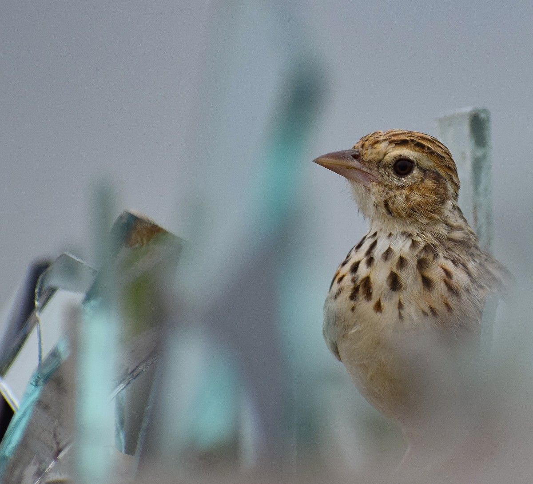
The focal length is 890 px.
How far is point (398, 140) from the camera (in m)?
0.218
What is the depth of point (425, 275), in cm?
20.3
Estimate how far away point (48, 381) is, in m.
0.158
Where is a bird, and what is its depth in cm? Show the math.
Location: (407, 281)
Endpoints: (396, 129), (407, 459)
Span in the image = sqrt((407 - 396)^2 + (459 - 129)^2) = 330 px
Actual span ≈ 7.6 cm
Depth = focal length * actual span / span in the image = 890 * 7.6 / 330 = 20.5 cm
